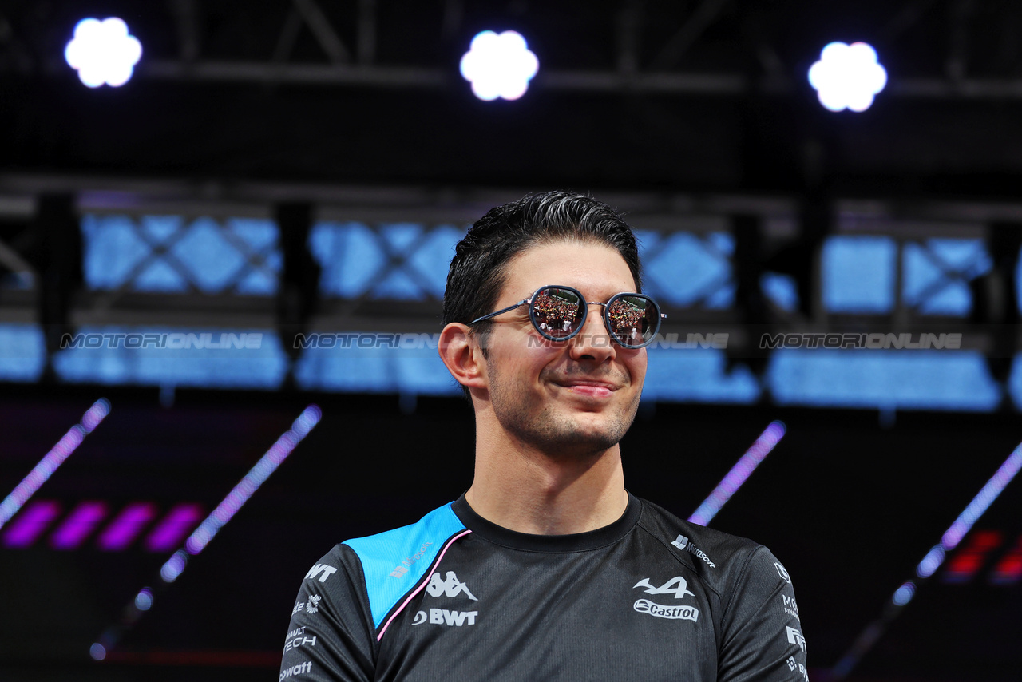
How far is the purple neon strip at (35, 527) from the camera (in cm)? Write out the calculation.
Opposite edges: (52, 500), (9, 547)
Physical size ≈ 36.3 cm
Size in the image = sqrt((52 - 9)^2 + (547 - 500)^2) = 64 px
Focal length ≈ 1870 px
Depth = focal length * physical size / size in the image = 1870 * 36.3 / 64 = 1060.6 cm
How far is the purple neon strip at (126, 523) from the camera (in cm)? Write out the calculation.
Opposite edges: (148, 503), (105, 550)
Physical size ≈ 36.5 cm
Size in the image = sqrt((148 - 105)^2 + (550 - 503)^2) = 64 px
Depth = focal length * physical size / size in the image = 1870 * 36.5 / 64 = 1066.5 cm
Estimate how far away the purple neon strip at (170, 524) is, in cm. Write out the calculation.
Opposite edges: (196, 503), (152, 551)
Physical size ≈ 37.3 cm
Size in the image = sqrt((196 - 152)^2 + (551 - 503)^2) = 65 px
Depth = focal length * physical size / size in the image = 1870 * 37.3 / 65 = 1073.1 cm
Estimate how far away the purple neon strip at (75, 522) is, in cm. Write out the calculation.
Opposite edges: (100, 502), (57, 549)
Physical size ≈ 36.3 cm
Size in the image = sqrt((100 - 57)^2 + (549 - 502)^2) = 64 px
Depth = focal length * physical size / size in the image = 1870 * 36.3 / 64 = 1060.6 cm
